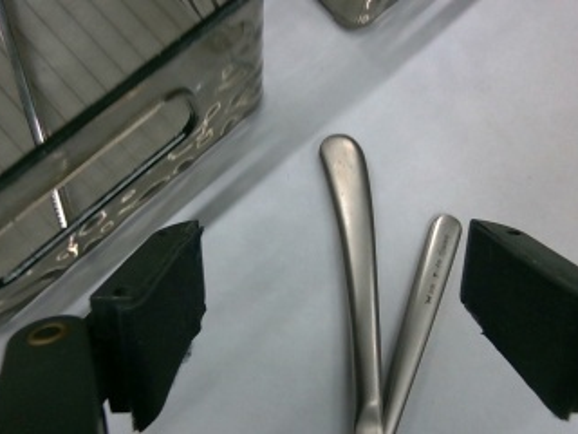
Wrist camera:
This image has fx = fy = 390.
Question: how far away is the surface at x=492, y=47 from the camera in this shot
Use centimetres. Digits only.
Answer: 17.6

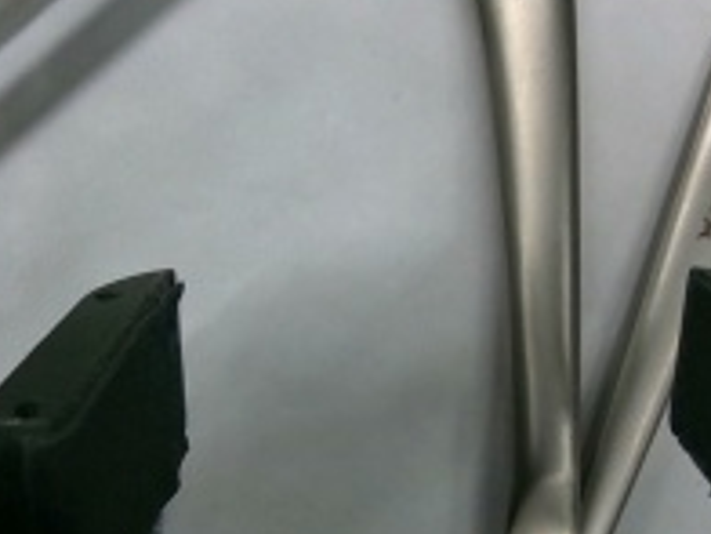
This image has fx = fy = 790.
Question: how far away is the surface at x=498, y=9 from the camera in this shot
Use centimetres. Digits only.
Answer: 12.4

